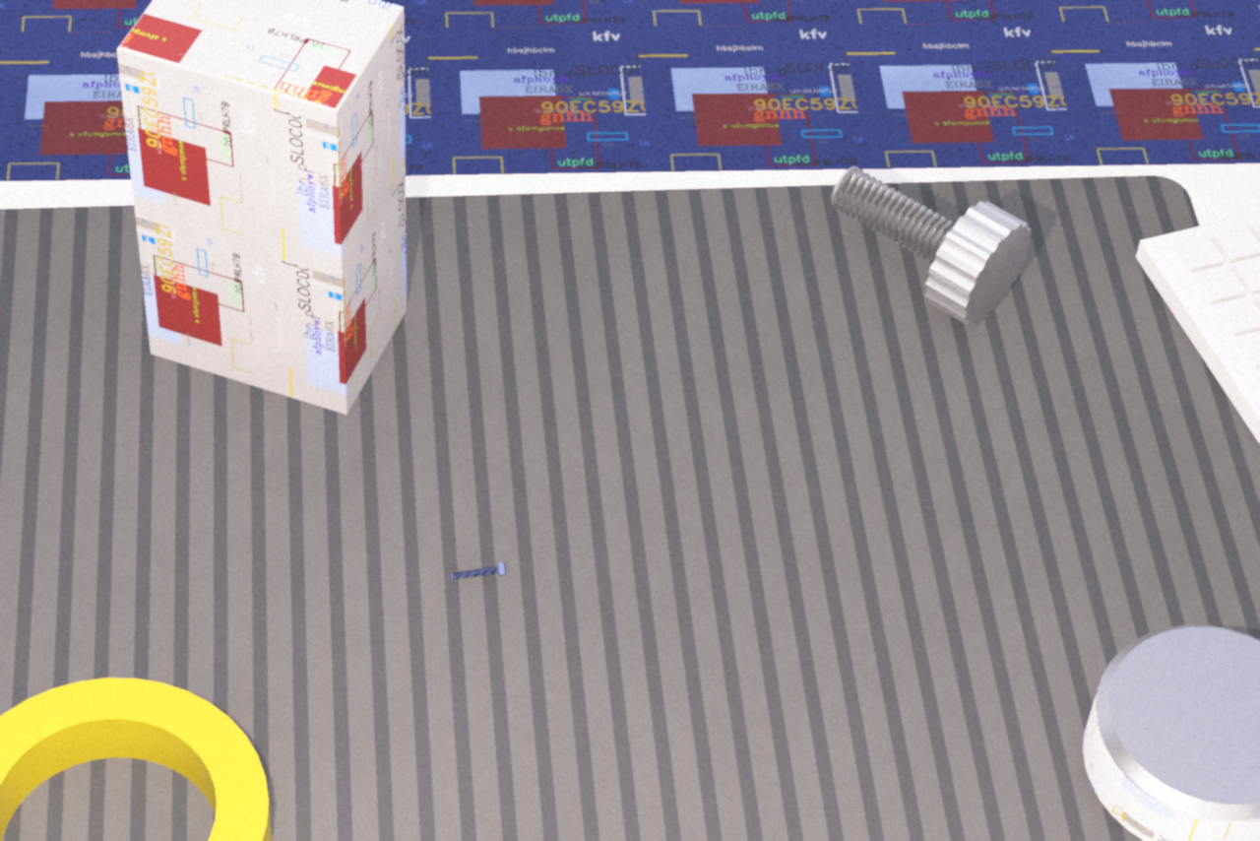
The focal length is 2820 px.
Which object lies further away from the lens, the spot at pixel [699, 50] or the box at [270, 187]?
spot at pixel [699, 50]
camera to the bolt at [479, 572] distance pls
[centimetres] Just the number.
106.7
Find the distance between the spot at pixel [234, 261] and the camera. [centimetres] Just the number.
107.4
